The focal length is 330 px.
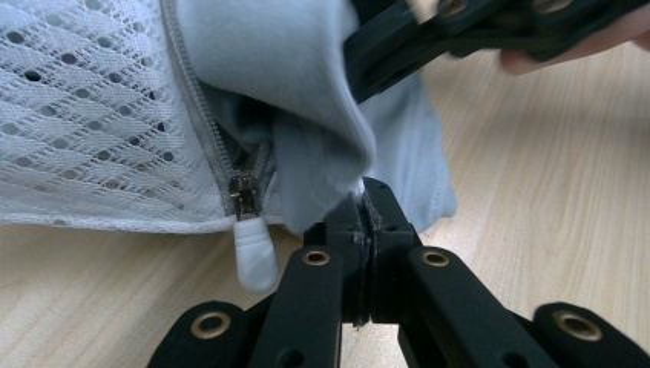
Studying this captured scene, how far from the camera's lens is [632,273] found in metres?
0.173

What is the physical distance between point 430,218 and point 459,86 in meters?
0.098

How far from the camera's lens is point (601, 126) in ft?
0.738

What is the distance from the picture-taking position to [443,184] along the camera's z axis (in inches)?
6.38

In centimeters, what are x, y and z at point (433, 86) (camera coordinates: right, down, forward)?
(6.4, -5.8, 19.6)

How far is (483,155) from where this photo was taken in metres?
0.182

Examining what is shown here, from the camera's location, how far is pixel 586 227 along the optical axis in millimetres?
179

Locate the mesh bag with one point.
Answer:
(85, 115)

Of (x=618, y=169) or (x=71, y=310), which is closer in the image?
(x=71, y=310)

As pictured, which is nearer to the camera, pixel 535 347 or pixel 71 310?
pixel 535 347

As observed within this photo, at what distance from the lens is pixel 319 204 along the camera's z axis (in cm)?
8.7

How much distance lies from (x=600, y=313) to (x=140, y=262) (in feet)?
0.664

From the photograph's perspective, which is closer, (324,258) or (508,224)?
(324,258)

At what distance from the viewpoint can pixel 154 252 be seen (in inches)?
4.62

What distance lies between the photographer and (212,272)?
0.120m

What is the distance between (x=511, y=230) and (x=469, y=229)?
2.4cm

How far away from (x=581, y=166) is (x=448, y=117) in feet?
0.299

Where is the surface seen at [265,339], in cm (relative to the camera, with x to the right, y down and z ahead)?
(-0.9, 2.3, 5.0)
